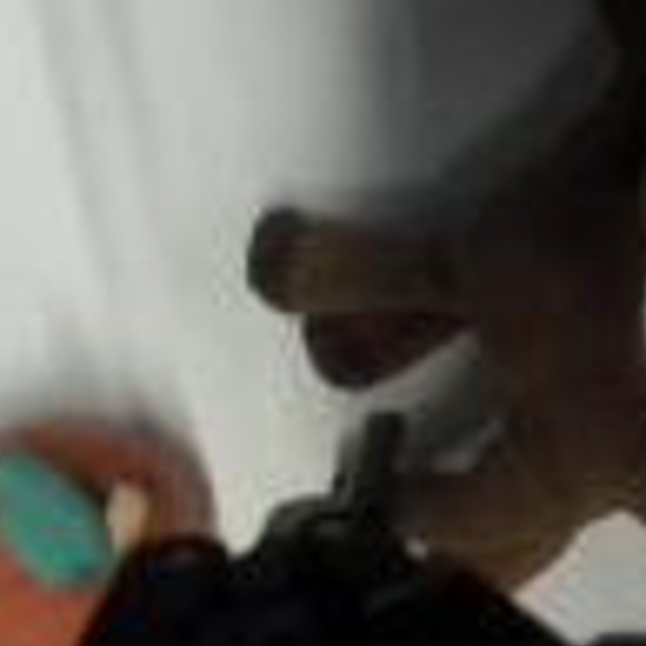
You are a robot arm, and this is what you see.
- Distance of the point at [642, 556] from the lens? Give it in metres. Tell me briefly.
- The camera is separated from the point at [642, 556] by 0.292 m.
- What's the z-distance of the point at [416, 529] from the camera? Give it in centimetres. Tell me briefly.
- The distance from the camera to the point at [416, 529] is 25.3 cm.
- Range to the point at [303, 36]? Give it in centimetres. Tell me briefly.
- Measured from the camera, the point at [303, 36] is 26.8 cm away.
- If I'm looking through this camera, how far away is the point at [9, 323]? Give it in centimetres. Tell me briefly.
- The point at [9, 323] has a depth from the camera of 31.4 cm.
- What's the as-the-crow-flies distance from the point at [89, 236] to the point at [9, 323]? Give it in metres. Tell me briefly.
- Going straight from the point at [89, 236] to the point at [9, 323] covers 0.045 m.
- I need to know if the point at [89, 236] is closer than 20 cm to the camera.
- No.
